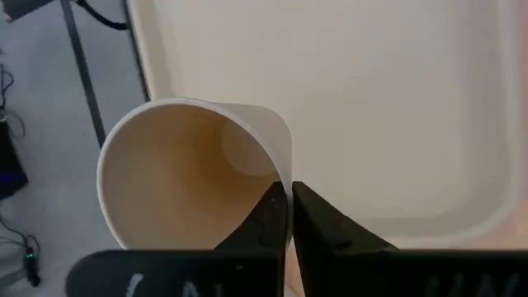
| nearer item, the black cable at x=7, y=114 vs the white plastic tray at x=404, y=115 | white plastic tray |
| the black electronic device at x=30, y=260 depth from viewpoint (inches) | 77.4 |
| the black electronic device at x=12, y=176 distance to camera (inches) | 76.2 |
